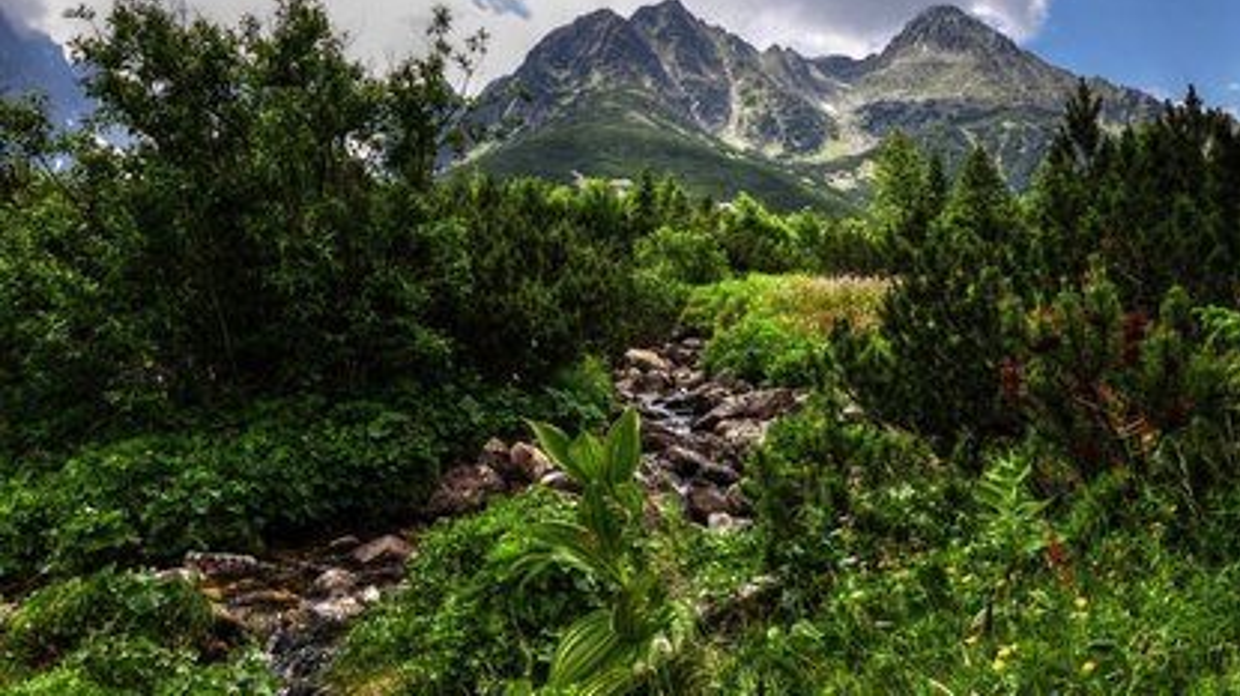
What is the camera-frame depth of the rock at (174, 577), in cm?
850.8
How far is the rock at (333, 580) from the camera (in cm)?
958.6
